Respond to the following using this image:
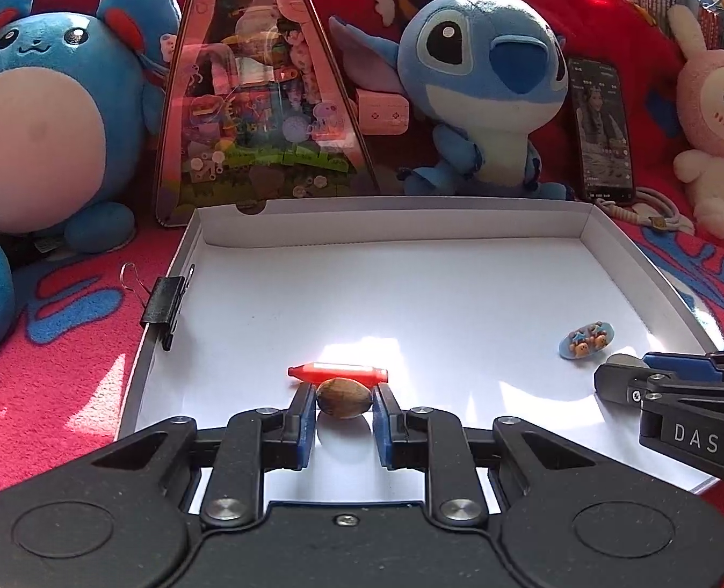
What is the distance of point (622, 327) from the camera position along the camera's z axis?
0.22 meters

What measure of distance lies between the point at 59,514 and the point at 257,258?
0.701ft

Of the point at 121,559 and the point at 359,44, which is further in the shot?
the point at 359,44

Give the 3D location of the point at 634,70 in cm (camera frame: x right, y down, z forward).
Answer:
(32.2, -26.0, 33.2)

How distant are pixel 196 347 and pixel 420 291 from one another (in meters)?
0.13

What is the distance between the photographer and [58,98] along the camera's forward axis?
181 mm

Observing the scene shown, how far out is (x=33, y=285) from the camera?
223 millimetres

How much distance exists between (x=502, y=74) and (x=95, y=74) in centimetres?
28.1

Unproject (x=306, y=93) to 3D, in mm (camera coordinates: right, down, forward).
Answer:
(-38, -140, 254)

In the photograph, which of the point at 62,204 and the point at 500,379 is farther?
the point at 62,204

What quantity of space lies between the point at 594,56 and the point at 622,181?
0.14m

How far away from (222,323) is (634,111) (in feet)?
1.59

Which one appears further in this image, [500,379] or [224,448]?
[500,379]

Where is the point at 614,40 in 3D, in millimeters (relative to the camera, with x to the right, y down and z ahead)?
(284, -281, 311)

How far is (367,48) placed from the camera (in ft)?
0.92

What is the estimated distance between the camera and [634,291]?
235mm

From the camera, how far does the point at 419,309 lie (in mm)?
223

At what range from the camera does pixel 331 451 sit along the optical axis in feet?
0.51

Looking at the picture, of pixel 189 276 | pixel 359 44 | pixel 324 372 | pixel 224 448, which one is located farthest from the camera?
pixel 359 44

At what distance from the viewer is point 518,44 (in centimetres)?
22.2

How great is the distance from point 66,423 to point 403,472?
0.16 m

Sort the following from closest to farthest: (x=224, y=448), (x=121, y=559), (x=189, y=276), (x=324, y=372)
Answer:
(x=121, y=559) → (x=224, y=448) → (x=324, y=372) → (x=189, y=276)

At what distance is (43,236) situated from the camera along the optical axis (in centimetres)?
24.5
